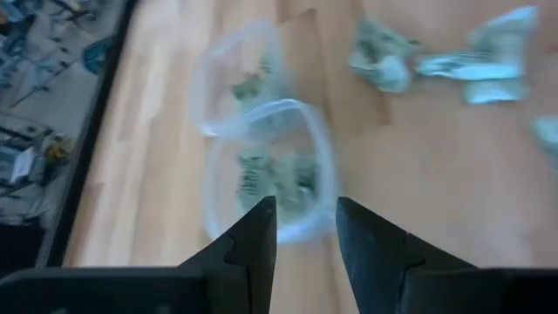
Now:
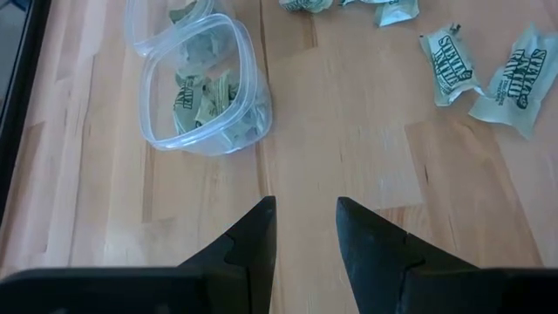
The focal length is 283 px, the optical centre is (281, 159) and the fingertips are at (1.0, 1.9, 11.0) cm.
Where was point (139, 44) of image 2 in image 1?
[203, 124]
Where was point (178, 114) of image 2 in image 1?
[243, 202]
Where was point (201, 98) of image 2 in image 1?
[267, 183]
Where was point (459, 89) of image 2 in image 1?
out of view
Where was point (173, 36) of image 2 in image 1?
[239, 119]
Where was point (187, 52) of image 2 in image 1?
[252, 133]
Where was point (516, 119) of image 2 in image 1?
out of view
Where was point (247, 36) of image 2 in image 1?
[321, 123]
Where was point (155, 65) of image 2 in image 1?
[220, 147]
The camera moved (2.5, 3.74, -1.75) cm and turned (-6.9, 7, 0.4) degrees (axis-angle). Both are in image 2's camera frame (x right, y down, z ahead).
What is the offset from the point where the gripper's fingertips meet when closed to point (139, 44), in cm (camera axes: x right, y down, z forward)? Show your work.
Match in image 1: (203, 124)
Lens distortion: small
Corrected for the turn = (203, 124) rotated by (6.9, -7, -0.4) degrees = (162, 87)
Shift in y = 87 - 44 = 43 px
Pixels from centre = 87 - 159 = -72 px
Depth = (focal length * move down - pixels from centre * move ahead) / shift = (283 * 3.74 - (-72) * (-1.75)) / 43 = (1058.42 - 126) / 43 = 932.42 / 43 = 21.7 cm
Right of the camera = (x - centre x) * depth / focal length = (139 - 281) * 21.7 / 283 = -10.9 cm
Down from the camera = (y - centre y) * depth / focal length = (44 - 159) * 21.7 / 283 = -8.8 cm
From the fingertips = (right, down, depth) - fingertips = (-10.9, -8.8, 21.7) - (1.0, 1.9, 11.0) = (-11.9, -10.7, 10.7) cm
Would closing now pinch that exact spot? no
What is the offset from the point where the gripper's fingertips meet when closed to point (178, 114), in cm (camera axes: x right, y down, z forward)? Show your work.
Match in image 1: (243, 202)
Lens distortion: small
Corrected for the turn = (243, 202) rotated by (6.9, -7, -0.4) degrees = (208, 169)
Shift in y = 169 - 114 = 55 px
Pixels from centre = 169 - 159 = 10 px
Depth = (focal length * move down - pixels from centre * move ahead) / shift = (283 * 3.74 - 10 * (-1.75)) / 55 = (1058.42 - (-17.5)) / 55 = 1075.92 / 55 = 19.6 cm
Right of the camera = (x - centre x) * depth / focal length = (178 - 281) * 19.6 / 283 = -7.1 cm
Down from the camera = (y - centre y) * depth / focal length = (114 - 159) * 19.6 / 283 = -3.1 cm
From the fingertips = (right, down, depth) - fingertips = (-7.1, -3.1, 19.6) - (1.0, 1.9, 11.0) = (-8.1, -5.0, 8.6) cm
Would closing now pinch that exact spot? no
